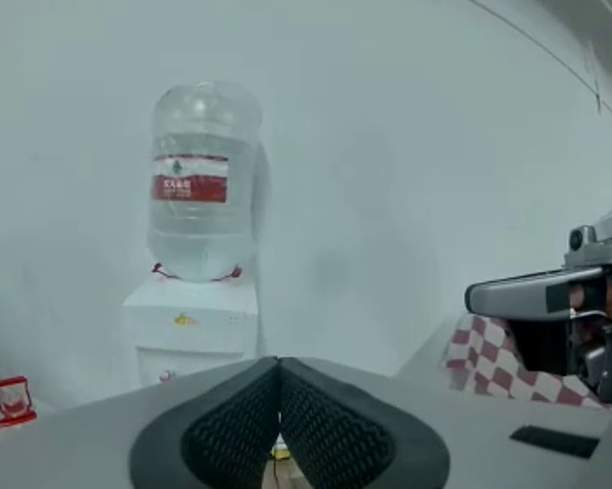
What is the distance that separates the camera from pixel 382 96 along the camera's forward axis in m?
0.803

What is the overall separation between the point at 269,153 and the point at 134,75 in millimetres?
490

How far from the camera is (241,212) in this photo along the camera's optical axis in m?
0.585

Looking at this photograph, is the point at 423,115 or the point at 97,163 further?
the point at 423,115

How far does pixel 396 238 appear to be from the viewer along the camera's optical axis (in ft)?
2.914

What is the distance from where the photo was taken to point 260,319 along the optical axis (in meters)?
0.816

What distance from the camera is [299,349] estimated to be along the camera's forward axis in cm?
86.6

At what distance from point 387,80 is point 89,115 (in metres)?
0.977

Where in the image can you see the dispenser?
(189,332)

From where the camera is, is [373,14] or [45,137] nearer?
[45,137]

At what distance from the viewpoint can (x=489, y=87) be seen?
2.976 ft

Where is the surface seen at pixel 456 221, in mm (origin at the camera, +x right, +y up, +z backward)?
(576, 85, -941)

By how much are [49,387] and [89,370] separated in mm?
236

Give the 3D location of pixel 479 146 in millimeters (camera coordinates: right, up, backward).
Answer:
(700, 381, -925)

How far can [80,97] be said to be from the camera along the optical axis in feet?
1.835

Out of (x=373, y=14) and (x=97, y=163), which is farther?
(x=373, y=14)

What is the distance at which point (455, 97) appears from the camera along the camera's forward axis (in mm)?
872

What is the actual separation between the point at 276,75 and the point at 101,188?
2.085ft
